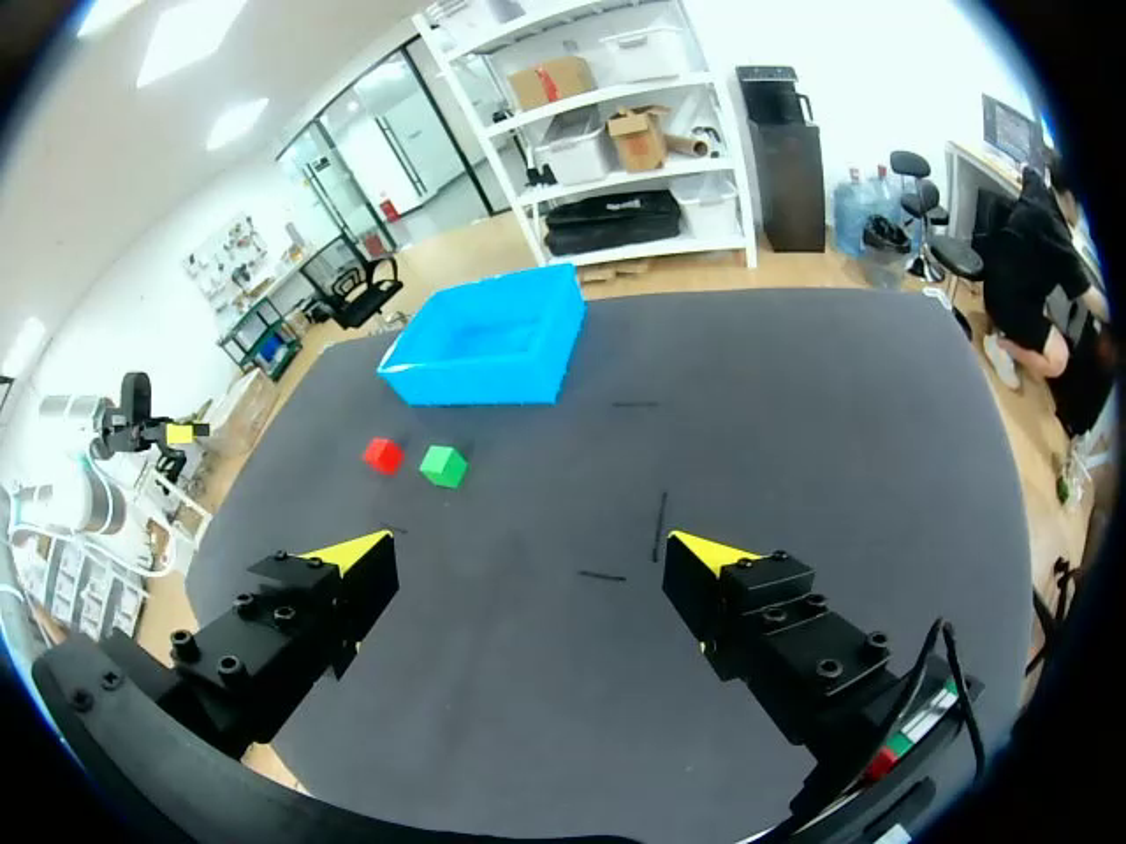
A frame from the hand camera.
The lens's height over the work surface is twenty-seven centimetres.
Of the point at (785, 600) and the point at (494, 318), the point at (494, 318) is lower.
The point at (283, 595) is twenty-two centimetres above the work surface.
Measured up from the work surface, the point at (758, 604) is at eighteen centimetres.
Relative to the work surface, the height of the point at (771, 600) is eighteen centimetres.
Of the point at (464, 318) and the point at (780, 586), the point at (780, 586) is higher.
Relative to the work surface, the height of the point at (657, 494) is zero centimetres.
